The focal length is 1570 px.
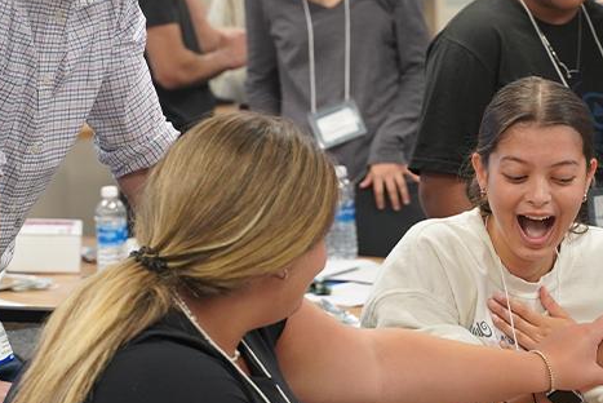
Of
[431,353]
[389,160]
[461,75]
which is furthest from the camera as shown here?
[389,160]

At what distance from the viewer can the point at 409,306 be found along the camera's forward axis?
2611 mm

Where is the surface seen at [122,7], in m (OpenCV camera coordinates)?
(-0.30, -0.32, 2.61)

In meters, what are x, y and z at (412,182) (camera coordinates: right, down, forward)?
(0.33, -0.06, 4.63)

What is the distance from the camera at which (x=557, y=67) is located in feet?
10.4

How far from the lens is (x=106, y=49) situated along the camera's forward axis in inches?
102

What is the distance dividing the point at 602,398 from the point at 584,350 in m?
0.19

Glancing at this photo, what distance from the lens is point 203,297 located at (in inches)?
75.9

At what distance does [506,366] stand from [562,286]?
1.09 ft

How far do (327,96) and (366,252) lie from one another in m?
0.51

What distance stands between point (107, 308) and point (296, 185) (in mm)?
268

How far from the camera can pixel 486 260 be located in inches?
104

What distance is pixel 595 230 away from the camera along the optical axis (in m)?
2.74

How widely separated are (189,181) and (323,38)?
282cm

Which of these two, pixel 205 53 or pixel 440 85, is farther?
pixel 205 53

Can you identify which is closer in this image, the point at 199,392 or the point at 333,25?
the point at 199,392

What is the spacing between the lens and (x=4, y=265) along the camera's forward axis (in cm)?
285

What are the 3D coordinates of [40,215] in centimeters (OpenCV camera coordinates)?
(-102, 5, 618)

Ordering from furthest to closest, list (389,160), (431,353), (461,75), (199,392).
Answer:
(389,160) > (461,75) > (431,353) > (199,392)

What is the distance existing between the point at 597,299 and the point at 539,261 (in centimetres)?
12

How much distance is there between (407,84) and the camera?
4.75 metres

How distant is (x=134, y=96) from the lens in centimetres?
268

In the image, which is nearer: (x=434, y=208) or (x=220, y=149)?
(x=220, y=149)
